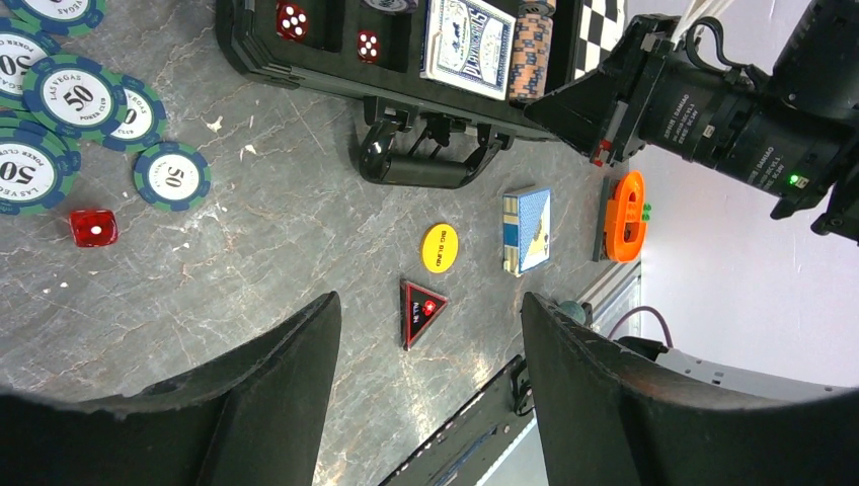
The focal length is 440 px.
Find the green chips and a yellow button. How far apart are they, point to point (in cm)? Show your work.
Green chips: pixel (76, 101), depth: about 21.4 cm
Yellow button: pixel (440, 248), depth: about 42.2 cm
Gap across the image: about 19.6 cm
Depth gap = 42.2 - 21.4 = 20.8 cm
Distance = sqrt(gap across the image^2 + depth gap^2) = sqrt(19.6^2 + 20.8^2) = 28.6 cm
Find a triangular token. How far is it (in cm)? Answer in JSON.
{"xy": [420, 308], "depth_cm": 41.1}
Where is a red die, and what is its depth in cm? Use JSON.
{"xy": [92, 228], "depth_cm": 22.1}
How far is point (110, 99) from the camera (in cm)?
22.4
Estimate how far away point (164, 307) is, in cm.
26.3
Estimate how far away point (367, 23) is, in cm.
28.4
